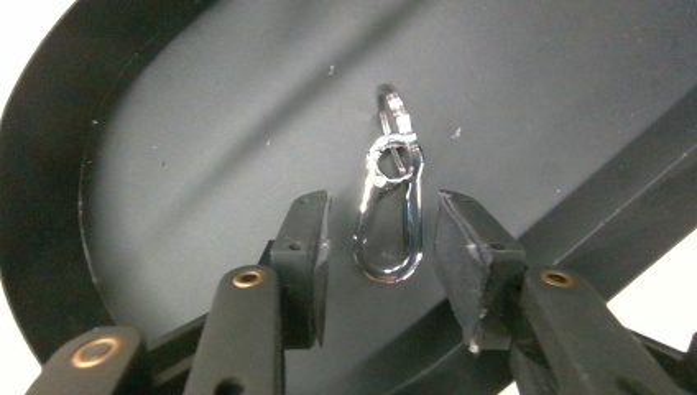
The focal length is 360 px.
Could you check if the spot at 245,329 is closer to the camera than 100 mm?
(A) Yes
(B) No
(A) Yes
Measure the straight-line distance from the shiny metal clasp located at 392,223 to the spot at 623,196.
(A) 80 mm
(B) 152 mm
(A) 80 mm
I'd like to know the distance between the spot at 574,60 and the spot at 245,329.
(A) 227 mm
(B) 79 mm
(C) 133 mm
(C) 133 mm
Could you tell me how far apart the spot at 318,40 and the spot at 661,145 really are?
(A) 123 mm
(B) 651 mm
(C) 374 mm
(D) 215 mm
(A) 123 mm
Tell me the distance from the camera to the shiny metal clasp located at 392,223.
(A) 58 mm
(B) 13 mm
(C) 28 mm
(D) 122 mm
(D) 122 mm
